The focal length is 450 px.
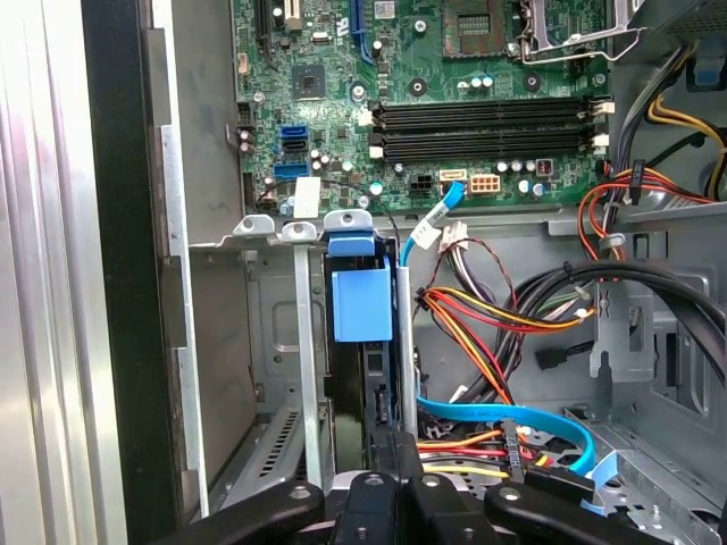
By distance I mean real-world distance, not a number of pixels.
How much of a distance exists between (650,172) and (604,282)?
0.073 m

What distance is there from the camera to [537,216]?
30.9 centimetres

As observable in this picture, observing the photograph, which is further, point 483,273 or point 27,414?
point 27,414

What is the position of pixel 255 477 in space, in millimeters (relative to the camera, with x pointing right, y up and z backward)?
(-52, -96, -215)

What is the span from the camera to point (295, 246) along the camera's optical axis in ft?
0.545

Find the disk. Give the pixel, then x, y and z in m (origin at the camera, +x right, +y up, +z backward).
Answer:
(361,341), at (-0.001, -0.023, -0.165)

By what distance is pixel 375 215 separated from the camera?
12.13 inches

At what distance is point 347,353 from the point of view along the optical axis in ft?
0.554

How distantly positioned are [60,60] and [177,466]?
12.30 inches

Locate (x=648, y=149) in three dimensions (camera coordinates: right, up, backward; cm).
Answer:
(19.5, 8.8, -30.4)

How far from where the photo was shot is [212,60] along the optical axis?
264 mm

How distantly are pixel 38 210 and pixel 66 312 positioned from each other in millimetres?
77

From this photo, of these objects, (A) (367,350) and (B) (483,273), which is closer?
(A) (367,350)

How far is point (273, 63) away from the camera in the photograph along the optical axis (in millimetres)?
294

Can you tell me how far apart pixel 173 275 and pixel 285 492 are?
0.086 m

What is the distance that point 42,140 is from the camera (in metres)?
0.321

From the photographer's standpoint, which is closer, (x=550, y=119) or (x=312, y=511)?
(x=312, y=511)

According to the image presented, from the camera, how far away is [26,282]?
1.078 ft
